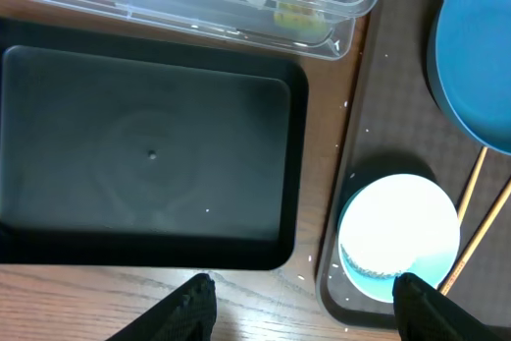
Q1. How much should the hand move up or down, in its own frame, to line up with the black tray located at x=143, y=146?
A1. down 3 cm

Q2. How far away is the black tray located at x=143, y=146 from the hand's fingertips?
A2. about 25 cm

